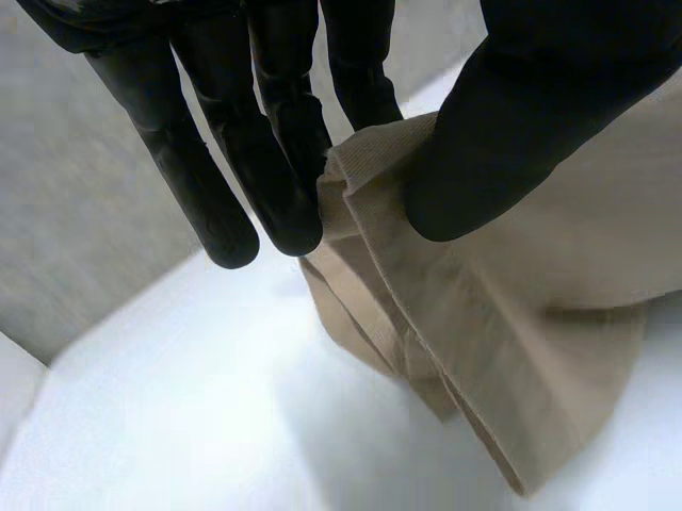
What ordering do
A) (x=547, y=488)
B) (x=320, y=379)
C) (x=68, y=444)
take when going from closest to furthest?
(x=547, y=488)
(x=320, y=379)
(x=68, y=444)

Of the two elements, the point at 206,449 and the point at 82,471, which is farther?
the point at 82,471

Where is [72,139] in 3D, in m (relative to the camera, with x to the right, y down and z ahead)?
(-0.406, -0.180, 0.625)

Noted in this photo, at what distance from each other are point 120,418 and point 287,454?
0.242m

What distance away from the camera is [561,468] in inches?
7.87

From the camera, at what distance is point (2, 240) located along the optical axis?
24.65 inches

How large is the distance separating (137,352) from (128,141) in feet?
1.109

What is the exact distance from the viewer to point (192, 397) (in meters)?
0.391

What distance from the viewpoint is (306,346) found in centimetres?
36.3

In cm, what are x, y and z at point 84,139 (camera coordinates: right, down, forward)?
(-39.2, -18.2, 63.1)

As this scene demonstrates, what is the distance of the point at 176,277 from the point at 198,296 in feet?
0.494

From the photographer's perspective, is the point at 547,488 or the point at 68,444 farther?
the point at 68,444

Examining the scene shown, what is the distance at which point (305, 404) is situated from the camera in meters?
0.311

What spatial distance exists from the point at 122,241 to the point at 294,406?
1.714 ft

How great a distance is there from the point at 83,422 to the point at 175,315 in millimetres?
160

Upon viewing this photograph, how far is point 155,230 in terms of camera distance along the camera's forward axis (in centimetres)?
70.9

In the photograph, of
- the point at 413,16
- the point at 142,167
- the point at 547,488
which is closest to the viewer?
the point at 547,488

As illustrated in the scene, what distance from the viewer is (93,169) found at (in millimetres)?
647

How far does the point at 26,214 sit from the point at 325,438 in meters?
0.614

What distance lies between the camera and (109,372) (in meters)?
0.538

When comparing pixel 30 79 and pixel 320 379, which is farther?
pixel 30 79

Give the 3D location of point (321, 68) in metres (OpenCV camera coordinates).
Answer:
(-0.037, -0.340, 0.744)

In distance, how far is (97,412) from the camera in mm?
465
